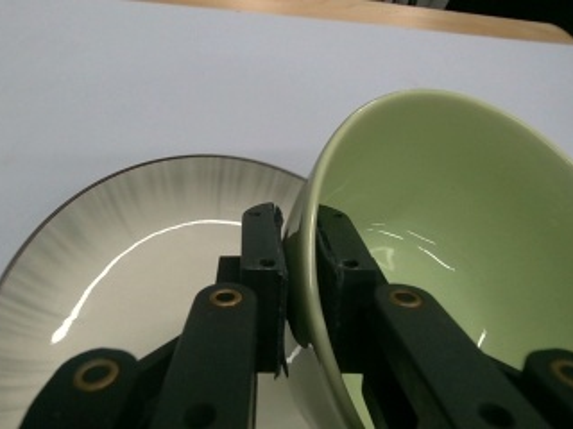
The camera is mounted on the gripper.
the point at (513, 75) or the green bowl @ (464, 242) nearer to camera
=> the green bowl @ (464, 242)
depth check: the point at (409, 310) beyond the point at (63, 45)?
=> no
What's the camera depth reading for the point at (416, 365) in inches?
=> 2.2 in
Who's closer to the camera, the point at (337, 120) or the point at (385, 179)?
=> the point at (385, 179)
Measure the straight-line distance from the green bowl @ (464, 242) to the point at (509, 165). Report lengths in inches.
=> 1.4 in
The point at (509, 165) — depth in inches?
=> 4.8 in
